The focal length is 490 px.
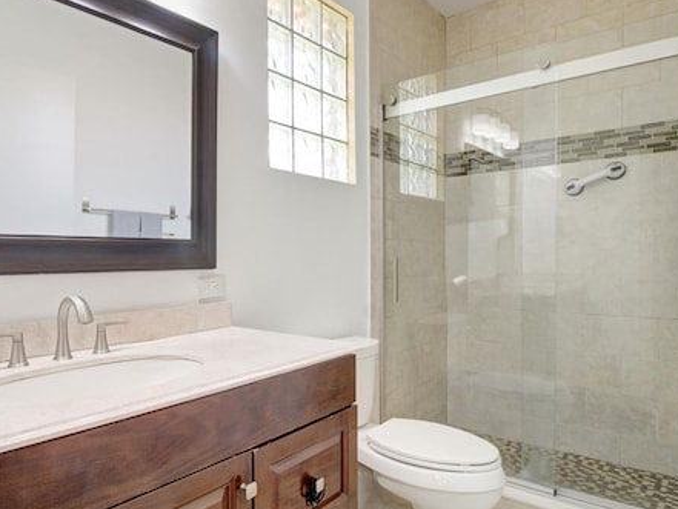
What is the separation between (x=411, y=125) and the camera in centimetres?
255

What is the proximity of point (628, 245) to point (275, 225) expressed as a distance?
1748mm

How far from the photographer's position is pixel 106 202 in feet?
4.08

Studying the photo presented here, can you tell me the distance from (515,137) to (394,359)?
4.08ft

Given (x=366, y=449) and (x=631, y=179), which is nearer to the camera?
(x=366, y=449)

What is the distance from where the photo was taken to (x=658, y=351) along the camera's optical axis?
2.44 m

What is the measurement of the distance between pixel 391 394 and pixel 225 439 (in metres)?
1.67

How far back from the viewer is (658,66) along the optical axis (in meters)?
2.31

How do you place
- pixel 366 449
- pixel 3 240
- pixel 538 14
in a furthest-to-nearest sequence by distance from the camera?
pixel 538 14, pixel 366 449, pixel 3 240

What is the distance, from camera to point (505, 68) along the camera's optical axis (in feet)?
7.95

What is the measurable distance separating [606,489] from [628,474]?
20 centimetres

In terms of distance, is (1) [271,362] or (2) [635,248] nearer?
(1) [271,362]

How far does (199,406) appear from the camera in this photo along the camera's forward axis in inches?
33.0

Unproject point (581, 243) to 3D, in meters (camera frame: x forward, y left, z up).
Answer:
(2.60, -1.18, 0.06)

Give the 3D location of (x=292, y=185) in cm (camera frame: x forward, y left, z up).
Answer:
(188, 18, 26)

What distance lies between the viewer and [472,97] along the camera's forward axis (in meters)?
2.49

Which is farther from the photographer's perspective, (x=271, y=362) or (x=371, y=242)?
(x=371, y=242)

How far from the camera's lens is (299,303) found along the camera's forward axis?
6.26 feet

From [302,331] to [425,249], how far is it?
0.99 meters

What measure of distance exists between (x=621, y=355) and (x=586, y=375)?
18cm

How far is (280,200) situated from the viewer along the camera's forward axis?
1.82 meters

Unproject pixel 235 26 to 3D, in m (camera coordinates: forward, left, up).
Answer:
(1.62, 0.35, 0.77)

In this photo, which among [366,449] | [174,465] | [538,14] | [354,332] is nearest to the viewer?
[174,465]
